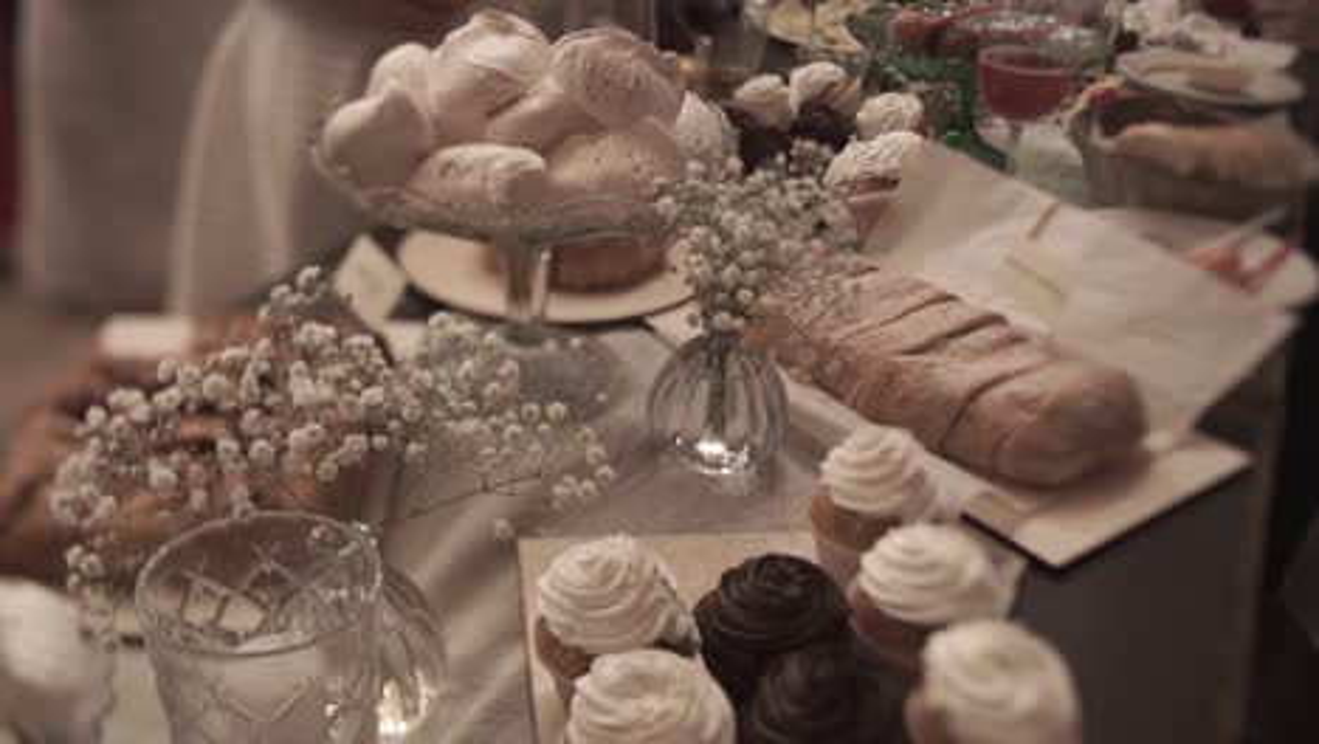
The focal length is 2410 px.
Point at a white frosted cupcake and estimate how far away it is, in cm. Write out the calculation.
Position in the image: (607, 607)
Edge pixels: (536, 629), (675, 590)
Span in pixels = √((675 − 536)² + (629 − 590)²) = 144 px
True span ≈ 6.9 cm
Distance from the camera = focal length × true span ÷ span in pixels = 2410 × 6.9 ÷ 144 = 115.5 cm
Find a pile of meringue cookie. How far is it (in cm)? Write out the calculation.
Position in the image: (519, 122)
Edge pixels: (322, 136), (720, 111)
Span in pixels = √((720 − 322)² + (136 − 111)²) = 399 px
True span ≈ 22.2 cm
Distance from the camera = focal length × true span ÷ span in pixels = 2410 × 22.2 ÷ 399 = 134.1 cm
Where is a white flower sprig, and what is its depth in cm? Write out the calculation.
Position in the image: (314, 429)
Edge pixels: (60, 469), (562, 407)
Span in pixels = √((562 − 60)² + (469 − 407)²) = 506 px
True span ≈ 25.1 cm
Distance from the camera = focal length × true span ÷ span in pixels = 2410 × 25.1 ÷ 506 = 119.5 cm
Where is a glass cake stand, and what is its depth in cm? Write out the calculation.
Position in the image: (525, 274)
Edge pixels: (314, 150), (615, 359)
Span in pixels = √((615 − 314)² + (359 − 150)²) = 366 px
True span ≈ 22.9 cm
Distance from the camera = focal length × true span ÷ span in pixels = 2410 × 22.9 ÷ 366 = 150.8 cm
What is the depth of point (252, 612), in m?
1.242
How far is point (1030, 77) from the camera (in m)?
1.121
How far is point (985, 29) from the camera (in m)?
1.166
